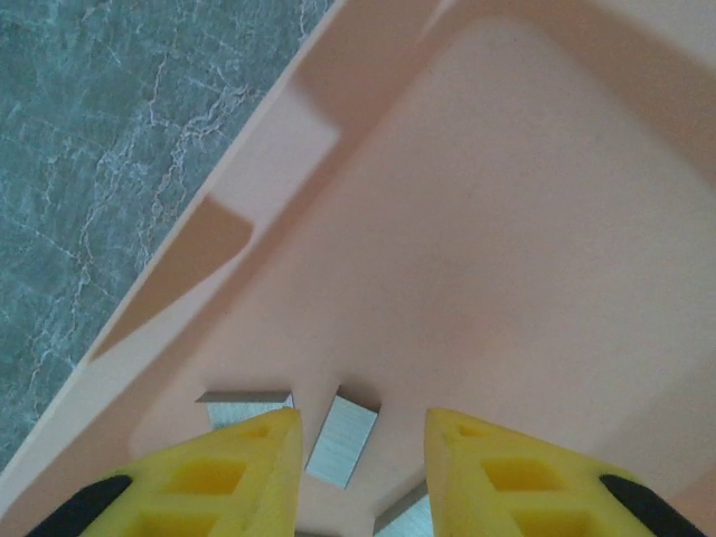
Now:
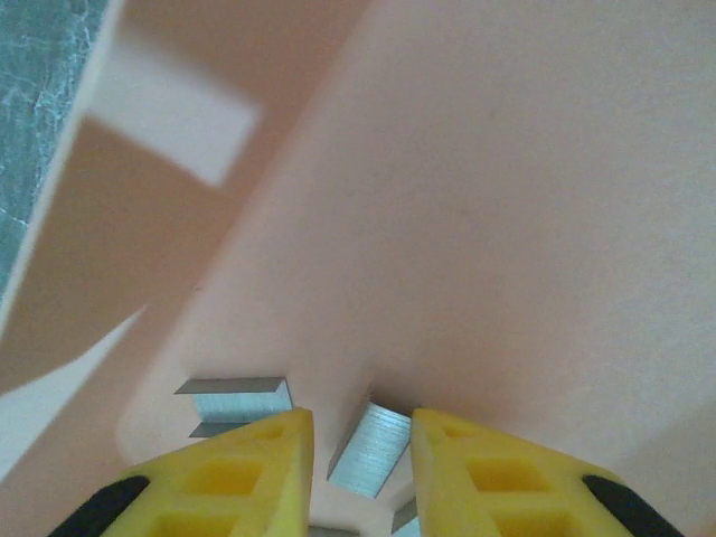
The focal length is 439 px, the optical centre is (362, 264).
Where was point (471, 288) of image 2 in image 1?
[443, 319]
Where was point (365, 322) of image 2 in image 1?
[359, 345]
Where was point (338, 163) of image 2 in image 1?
[344, 220]
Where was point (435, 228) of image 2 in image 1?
[417, 272]
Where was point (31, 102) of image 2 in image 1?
[95, 158]
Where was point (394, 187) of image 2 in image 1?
[386, 240]
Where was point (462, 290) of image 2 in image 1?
[436, 320]
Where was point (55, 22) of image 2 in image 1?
[125, 101]
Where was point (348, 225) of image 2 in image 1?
[349, 267]
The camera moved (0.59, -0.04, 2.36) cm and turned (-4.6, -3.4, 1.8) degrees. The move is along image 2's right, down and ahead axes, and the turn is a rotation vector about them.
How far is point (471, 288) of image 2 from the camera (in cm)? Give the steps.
Same point in image 1: (443, 319)
Lens distortion: small
Without the rotation = (443, 319) rotated by (4.6, 3.4, -1.8) degrees = (471, 281)
Disparity in y = 281 - 288 = -7 px, too small to triangulate
Depth by eye: about 8.3 cm
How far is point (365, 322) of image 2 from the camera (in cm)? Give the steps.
Same point in image 1: (359, 345)
Lens distortion: small
Without the rotation = (359, 345) rotated by (4.6, 3.4, -1.8) degrees = (387, 309)
Disparity in x = 387 - 365 = 22 px
Pixels from centre = 387 - 362 = 25 px
Depth = (focal length * move right - pixels from centre * move ahead) / disparity = (439 * 0.59 - 25 * 2.36) / 22 = (259.01 - 59) / 22 = 200.01 / 22 = 9.1 cm
